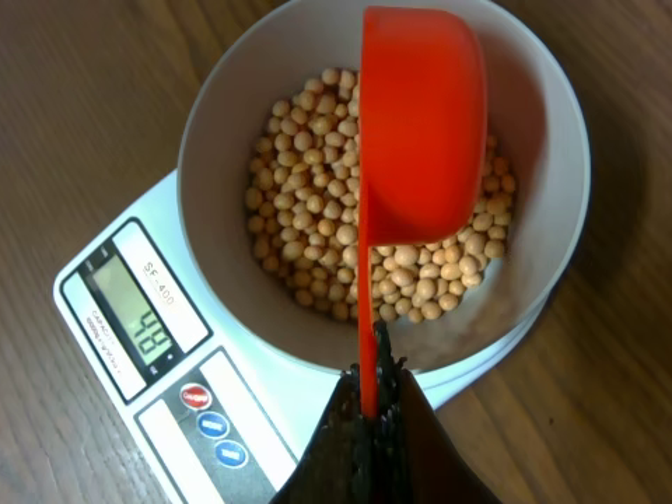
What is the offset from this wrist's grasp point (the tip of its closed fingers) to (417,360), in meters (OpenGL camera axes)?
(0.019, 0.002, -0.038)

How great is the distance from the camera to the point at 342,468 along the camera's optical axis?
0.209ft

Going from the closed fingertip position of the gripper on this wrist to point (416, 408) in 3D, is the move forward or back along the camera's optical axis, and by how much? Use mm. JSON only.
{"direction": "back", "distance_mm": 22}

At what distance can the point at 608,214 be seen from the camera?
0.193 m

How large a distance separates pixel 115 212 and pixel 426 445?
22.2 centimetres

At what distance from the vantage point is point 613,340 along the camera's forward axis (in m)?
0.186

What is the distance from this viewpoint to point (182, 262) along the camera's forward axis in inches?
8.08

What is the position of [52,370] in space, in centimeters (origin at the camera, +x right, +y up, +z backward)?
(-14.3, -6.0, -23.7)

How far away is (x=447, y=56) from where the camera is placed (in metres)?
0.099

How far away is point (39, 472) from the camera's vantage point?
232mm

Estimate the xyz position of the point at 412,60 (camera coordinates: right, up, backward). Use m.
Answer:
(0.017, 0.042, -0.098)

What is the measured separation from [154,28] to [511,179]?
0.682ft

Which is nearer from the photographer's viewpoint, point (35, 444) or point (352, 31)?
point (352, 31)

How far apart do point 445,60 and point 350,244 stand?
0.254ft

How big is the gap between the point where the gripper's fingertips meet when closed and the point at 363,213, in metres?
0.043

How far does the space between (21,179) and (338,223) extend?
19.4 cm

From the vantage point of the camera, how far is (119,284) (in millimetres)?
214

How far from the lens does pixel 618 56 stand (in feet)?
0.655

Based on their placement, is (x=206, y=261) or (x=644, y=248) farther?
(x=644, y=248)

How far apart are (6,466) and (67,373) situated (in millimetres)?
55

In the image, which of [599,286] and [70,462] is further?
[70,462]

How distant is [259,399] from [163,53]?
7.33 inches

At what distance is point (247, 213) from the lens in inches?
6.65

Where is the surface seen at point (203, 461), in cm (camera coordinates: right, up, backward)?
(-5.6, -9.0, -19.8)

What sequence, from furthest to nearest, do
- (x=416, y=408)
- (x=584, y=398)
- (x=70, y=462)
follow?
1. (x=70, y=462)
2. (x=584, y=398)
3. (x=416, y=408)

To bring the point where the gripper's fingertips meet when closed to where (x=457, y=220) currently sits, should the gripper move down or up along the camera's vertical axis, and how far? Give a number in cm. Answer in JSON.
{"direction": "up", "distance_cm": 4.2}

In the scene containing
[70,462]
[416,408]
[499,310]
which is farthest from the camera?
[70,462]
